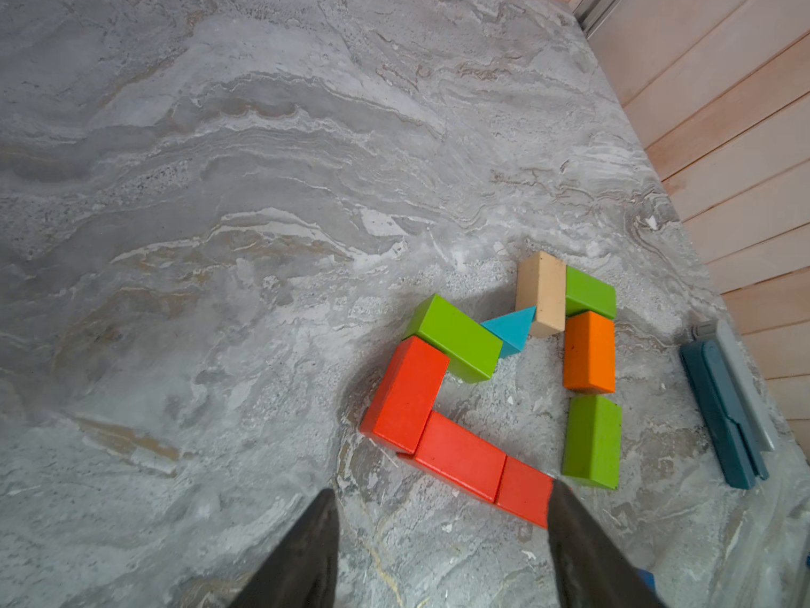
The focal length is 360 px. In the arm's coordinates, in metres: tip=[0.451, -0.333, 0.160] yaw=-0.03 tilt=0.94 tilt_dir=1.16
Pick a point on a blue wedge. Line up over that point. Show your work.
Blue wedge: at (511, 328)
Where the gripper would land: (336, 471)
Offset right in the picture ≈ 0.110 m
Offset up in the picture ≈ 0.087 m
Picture right, in the arm's axes = (cos(yaw), sin(yaw)) = (cos(-0.03), sin(-0.03)) = (1.000, -0.030)
Picture up, in the arm's axes = (-sin(yaw), cos(yaw)) = (0.030, 1.000)
Move = offset right × picture right + offset up × picture up = 0.110 × (1.000, -0.030) + 0.087 × (0.030, 1.000) = (0.113, 0.084) m
Goal = tip + move = (0.451, -0.333) + (0.113, 0.084) = (0.564, -0.249) m
Length of the move = √(0.113² + 0.084²) = 0.141 m
Lined up to begin with (within 0.02 m)? 0.141 ≥ 0.02, so no
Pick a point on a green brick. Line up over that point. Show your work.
Green brick: at (455, 335)
Where the gripper would land: (336, 471)
Offset right in the picture ≈ 0.062 m
Offset up in the picture ≈ 0.076 m
Picture right, in the arm's axes = (cos(yaw), sin(yaw)) = (cos(-0.03), sin(-0.03)) = (1.000, -0.030)
Picture up, in the arm's axes = (-sin(yaw), cos(yaw)) = (0.030, 1.000)
Move = offset right × picture right + offset up × picture up = 0.062 × (1.000, -0.030) + 0.076 × (0.030, 1.000) = (0.064, 0.074) m
Goal = tip + move = (0.451, -0.333) + (0.064, 0.074) = (0.515, -0.259) m
Length of the move = √(0.064² + 0.074²) = 0.098 m
Lined up to begin with (within 0.02 m)? 0.098 ≥ 0.02, so no
